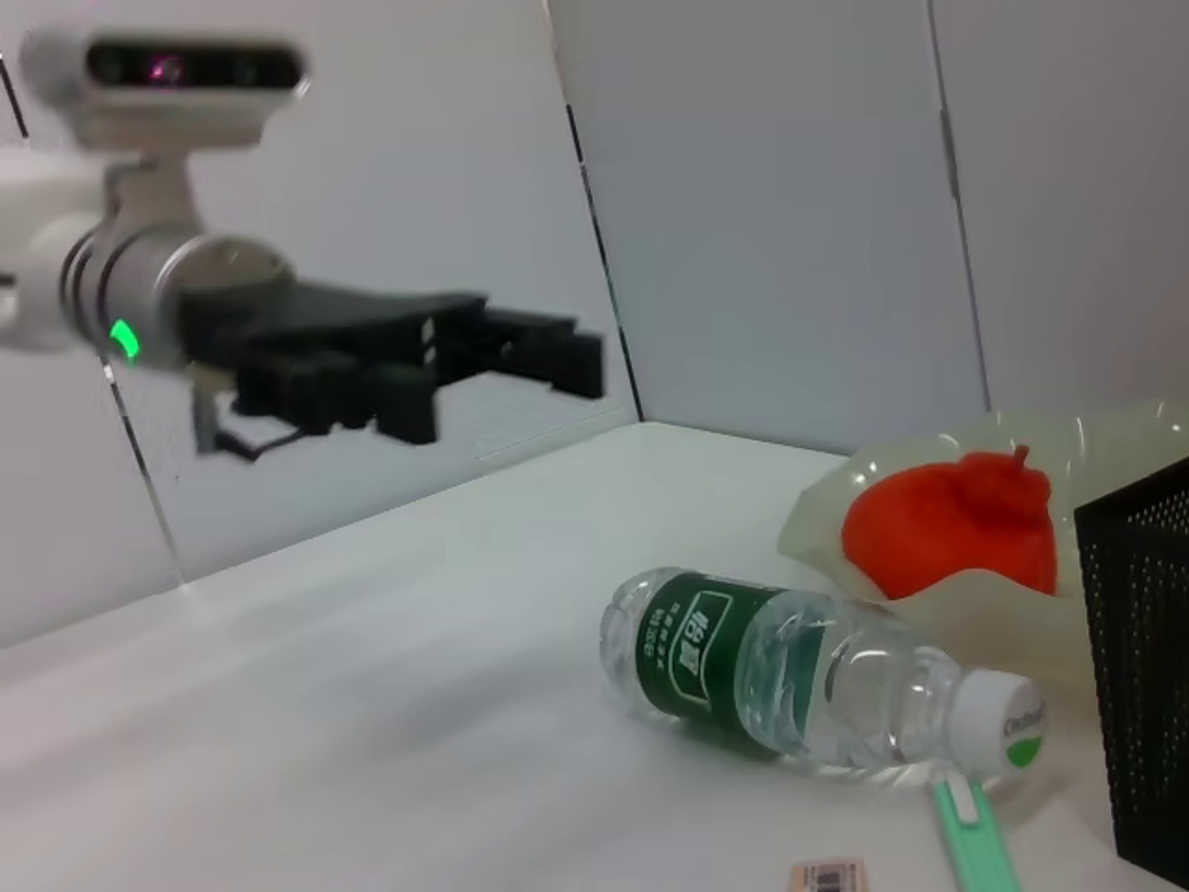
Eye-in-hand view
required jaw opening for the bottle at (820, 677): 6.1 centimetres
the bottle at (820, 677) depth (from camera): 39.6 centimetres
